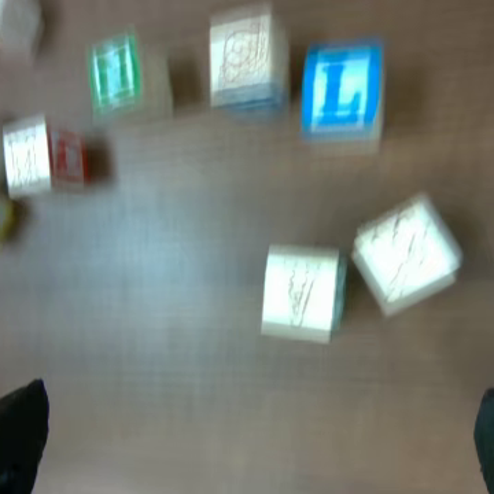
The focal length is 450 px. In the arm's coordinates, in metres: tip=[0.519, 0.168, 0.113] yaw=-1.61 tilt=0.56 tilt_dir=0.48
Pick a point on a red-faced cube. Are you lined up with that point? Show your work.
Red-faced cube: pixel (44, 153)
Spot straight below the gripper: (339, 334)
Gap right in the picture ≈ -0.148 m
Gap up in the picture ≈ 0.089 m
Picture right, in the arm's axes = (cos(yaw), sin(yaw)) = (cos(-1.61), sin(-1.61)) = (-0.039, -0.999)
Picture up, in the arm's axes = (-sin(yaw), cos(yaw)) = (0.999, -0.039)
Move = gap right * picture right + gap up * picture up = -0.148 * (-0.039, -0.999) + 0.089 * (0.999, -0.039) = (0.095, 0.144) m
Goal = tip + move = (0.519, 0.168) + (0.095, 0.144) = (0.614, 0.312) m
Distance to move = sqrt(0.095^2 + 0.144^2) = 0.173 m
Lined up (within 0.02 m)? 0.173 >= 0.02, so no
